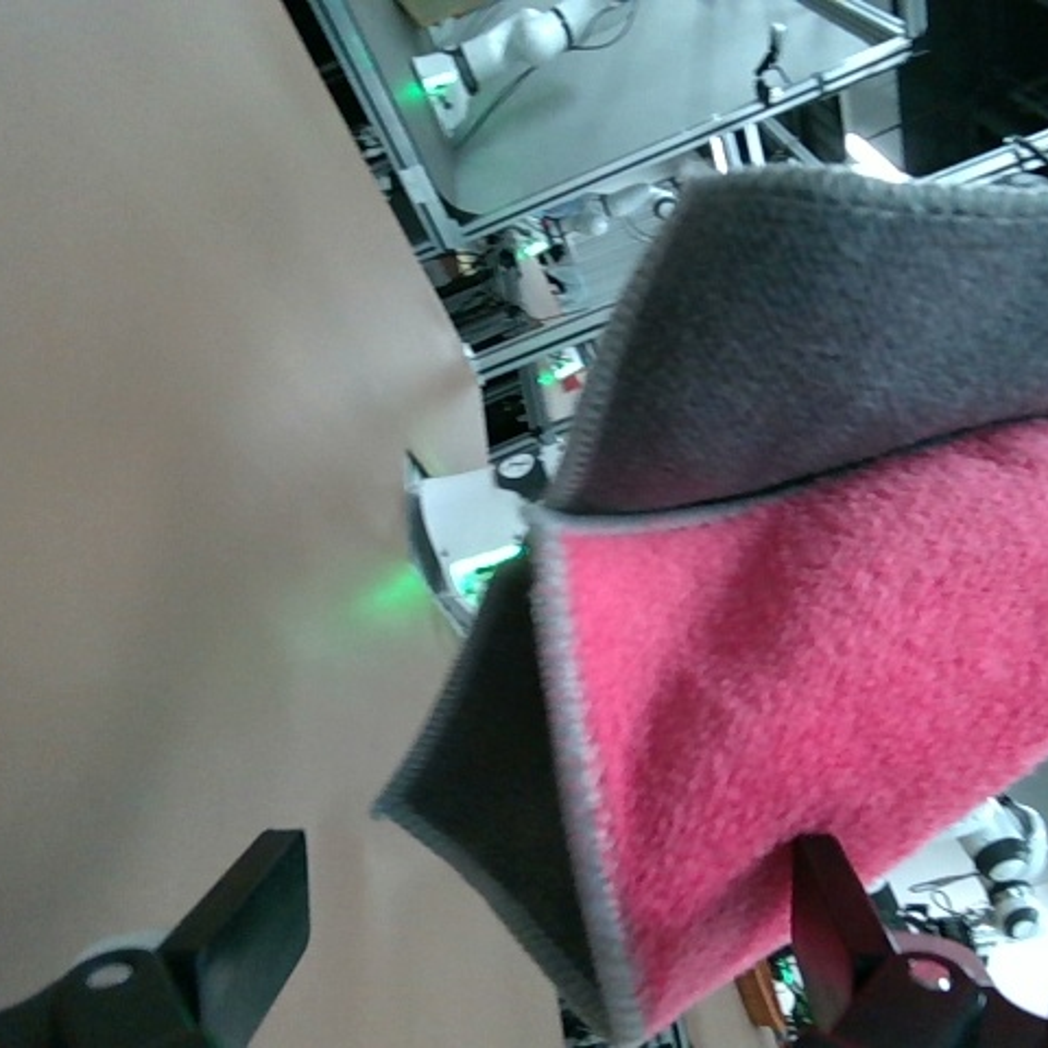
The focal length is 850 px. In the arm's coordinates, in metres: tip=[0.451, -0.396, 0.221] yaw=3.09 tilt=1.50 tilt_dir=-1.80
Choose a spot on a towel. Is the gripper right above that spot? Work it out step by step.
Towel: pixel (850, 653)
Spot straight below the gripper: (554, 853)
Offset right in the image ≈ -0.020 m (measured parallel to the ground, though from here the point appears right of the landing spot)
Offset up in the image ≈ -0.003 m
Image right, in the arm's axes = (cos(yaw), sin(yaw)) = (cos(3.09), sin(3.09)) = (-0.999, 0.052)
Image up, in the arm's axes = (-sin(yaw), cos(yaw)) = (-0.052, -0.999)
Move = offset right × image right + offset up × image up = -0.020 × (-0.999, 0.052) + (-0.003) × (-0.052, -0.999) = (0.020, 0.002) m
Goal = tip + move = (0.451, -0.396) + (0.020, 0.002) = (0.471, -0.394) m
Distance to move = √(0.020² + 0.002²) = 0.02010 m
Lined up (within 0.02 m)? 0.02010 ≥ 0.02, so no
